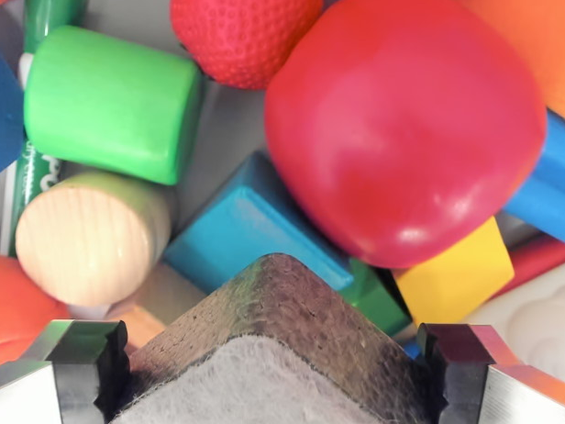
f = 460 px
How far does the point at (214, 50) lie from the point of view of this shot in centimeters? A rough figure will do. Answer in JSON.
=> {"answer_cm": 14}
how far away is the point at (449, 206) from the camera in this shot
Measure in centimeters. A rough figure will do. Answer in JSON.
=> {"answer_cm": 12}
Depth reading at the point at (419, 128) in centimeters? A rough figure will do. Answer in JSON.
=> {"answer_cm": 11}
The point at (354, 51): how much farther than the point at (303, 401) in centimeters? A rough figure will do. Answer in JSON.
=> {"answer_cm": 4}
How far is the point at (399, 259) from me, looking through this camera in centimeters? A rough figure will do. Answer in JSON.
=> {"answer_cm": 13}
